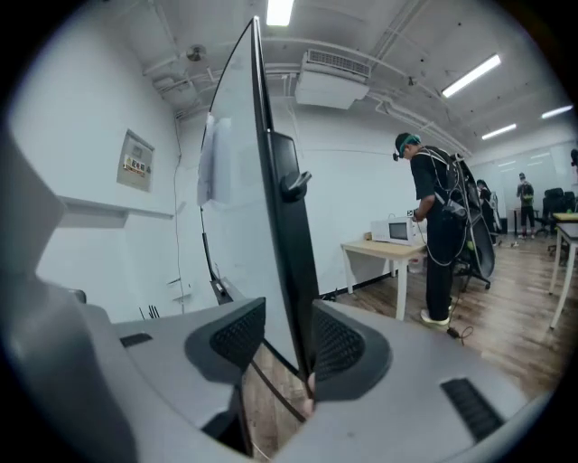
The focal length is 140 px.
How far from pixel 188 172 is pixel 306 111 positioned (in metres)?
1.990

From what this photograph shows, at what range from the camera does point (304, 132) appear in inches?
68.56

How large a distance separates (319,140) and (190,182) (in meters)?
1.926

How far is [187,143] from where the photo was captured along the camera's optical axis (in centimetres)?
149.6

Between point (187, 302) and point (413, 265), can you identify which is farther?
point (413, 265)

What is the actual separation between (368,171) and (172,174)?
2.863 metres

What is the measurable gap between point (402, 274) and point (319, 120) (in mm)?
2323

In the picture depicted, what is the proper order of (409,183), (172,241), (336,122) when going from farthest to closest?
(409,183)
(336,122)
(172,241)

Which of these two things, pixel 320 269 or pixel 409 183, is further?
pixel 409 183

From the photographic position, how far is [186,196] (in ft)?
5.045

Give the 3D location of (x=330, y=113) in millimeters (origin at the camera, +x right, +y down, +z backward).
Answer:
(658, -1978, -1788)

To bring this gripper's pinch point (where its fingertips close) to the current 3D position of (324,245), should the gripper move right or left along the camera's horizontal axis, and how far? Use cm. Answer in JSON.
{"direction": "right", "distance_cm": 47.6}

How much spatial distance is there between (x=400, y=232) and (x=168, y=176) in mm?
2701

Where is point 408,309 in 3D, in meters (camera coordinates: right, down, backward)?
(1.410, 0.917, -1.191)

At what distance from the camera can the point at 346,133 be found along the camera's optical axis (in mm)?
1842

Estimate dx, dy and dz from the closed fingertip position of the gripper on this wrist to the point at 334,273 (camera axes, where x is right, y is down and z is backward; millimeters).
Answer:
(642, 532, -1757)

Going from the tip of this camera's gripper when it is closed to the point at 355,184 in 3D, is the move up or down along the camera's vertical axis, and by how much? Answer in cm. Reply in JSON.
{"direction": "up", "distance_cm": 78.9}

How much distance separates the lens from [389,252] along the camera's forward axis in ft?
3.224

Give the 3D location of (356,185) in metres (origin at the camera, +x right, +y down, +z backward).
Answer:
(0.995, -0.710, -1.883)

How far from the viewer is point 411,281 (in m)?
1.696

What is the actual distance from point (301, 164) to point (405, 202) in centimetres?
204.0

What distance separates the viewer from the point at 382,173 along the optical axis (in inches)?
77.24

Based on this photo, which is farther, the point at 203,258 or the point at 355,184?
the point at 355,184

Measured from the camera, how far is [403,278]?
0.934 m

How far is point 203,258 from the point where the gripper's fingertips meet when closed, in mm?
1910

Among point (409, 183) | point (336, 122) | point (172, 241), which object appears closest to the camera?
point (172, 241)

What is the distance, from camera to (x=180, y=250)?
1.546 metres
